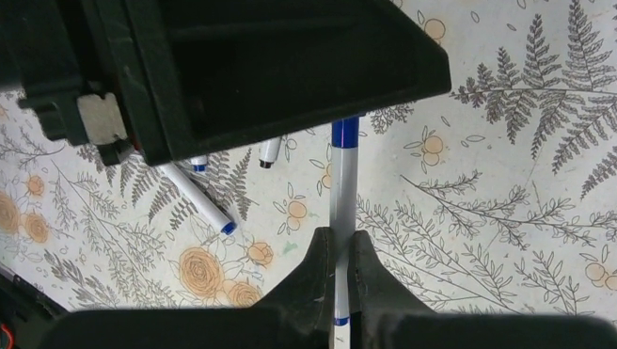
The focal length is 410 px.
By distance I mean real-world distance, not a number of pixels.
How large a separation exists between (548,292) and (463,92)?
116 millimetres

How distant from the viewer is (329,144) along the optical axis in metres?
0.243

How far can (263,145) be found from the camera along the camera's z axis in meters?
0.254

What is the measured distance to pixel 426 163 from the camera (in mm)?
221

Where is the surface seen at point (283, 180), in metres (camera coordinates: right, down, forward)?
(-0.015, 0.004, 0.261)

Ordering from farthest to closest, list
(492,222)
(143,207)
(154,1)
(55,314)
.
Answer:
1. (55,314)
2. (143,207)
3. (492,222)
4. (154,1)

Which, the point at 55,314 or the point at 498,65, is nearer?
the point at 498,65

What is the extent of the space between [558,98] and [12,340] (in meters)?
0.496

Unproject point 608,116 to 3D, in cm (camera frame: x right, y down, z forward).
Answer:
(14.2, -2.8, 18.0)

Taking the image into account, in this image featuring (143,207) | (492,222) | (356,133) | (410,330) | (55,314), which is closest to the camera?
(410,330)

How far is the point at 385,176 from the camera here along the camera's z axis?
232 mm

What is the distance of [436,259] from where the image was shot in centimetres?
22.8

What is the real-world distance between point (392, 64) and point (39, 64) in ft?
0.267

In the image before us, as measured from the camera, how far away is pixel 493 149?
20.5cm

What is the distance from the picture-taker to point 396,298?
0.083 meters

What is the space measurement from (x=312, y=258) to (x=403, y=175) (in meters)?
0.129

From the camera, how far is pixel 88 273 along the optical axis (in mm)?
358

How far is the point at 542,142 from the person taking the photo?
194 mm

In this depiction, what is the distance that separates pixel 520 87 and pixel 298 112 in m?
0.143

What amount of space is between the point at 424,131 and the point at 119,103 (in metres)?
0.167

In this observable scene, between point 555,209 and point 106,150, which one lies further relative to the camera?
point 555,209

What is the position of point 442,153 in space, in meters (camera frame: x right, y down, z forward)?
(0.073, -0.011, 0.216)

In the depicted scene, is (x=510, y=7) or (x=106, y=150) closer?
(x=106, y=150)
